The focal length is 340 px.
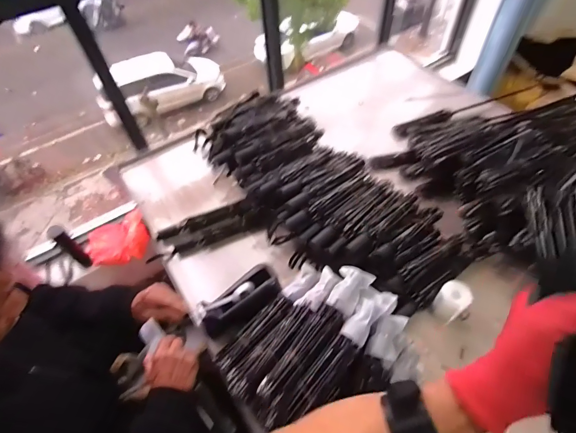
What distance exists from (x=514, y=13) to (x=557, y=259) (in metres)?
1.480

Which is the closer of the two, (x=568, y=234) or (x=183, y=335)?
(x=568, y=234)

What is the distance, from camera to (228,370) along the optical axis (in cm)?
67.4

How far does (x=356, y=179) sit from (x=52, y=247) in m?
1.241

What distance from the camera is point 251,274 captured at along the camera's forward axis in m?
0.775

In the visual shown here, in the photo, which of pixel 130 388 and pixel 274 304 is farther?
pixel 130 388

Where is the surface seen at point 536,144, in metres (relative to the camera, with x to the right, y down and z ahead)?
(0.673, -0.195, 0.922)

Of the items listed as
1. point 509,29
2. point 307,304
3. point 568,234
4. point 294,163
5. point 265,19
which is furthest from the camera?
point 509,29

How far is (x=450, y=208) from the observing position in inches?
36.60

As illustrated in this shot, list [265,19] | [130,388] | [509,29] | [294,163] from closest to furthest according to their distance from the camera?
[130,388]
[294,163]
[265,19]
[509,29]

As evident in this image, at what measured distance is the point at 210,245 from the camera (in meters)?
0.943

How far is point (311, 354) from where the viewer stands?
0.593 m

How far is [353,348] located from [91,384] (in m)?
0.499

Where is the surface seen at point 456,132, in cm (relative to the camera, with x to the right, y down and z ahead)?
(49.3, -24.4, 99.6)

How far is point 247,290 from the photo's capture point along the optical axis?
2.501ft

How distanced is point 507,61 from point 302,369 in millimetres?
1935

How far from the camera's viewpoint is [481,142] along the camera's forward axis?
36.92 inches

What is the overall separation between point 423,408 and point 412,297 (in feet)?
1.750

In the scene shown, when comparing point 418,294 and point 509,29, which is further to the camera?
point 509,29

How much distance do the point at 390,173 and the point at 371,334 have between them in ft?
1.903

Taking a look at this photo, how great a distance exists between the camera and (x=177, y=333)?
0.849 meters

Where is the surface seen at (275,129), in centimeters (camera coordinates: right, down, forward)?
(-3.6, -25.6, 100.5)

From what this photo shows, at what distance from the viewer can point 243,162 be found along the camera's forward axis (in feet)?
3.131
